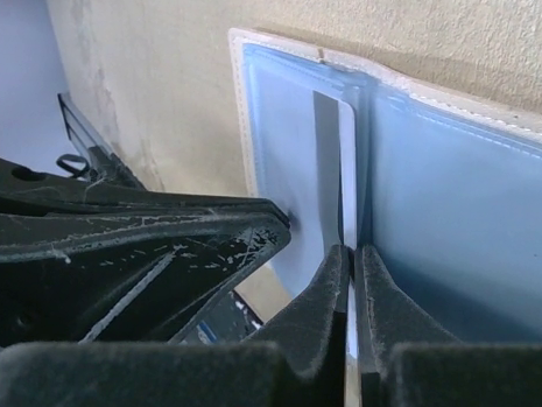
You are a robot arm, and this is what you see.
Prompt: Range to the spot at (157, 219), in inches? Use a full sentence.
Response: Along the camera's viewing axis, the spot at (157, 219) is 6.2in out.

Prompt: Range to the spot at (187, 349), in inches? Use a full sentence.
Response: Along the camera's viewing axis, the spot at (187, 349) is 1.4in out.

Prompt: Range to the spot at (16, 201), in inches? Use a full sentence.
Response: Along the camera's viewing axis, the spot at (16, 201) is 6.3in out.

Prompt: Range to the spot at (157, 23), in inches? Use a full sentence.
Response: Along the camera's viewing axis, the spot at (157, 23) is 11.4in out.

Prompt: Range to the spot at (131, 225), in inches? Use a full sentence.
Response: Along the camera's viewing axis, the spot at (131, 225) is 6.1in out.

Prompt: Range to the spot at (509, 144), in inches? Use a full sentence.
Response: Along the camera's viewing axis, the spot at (509, 144) is 3.8in out.

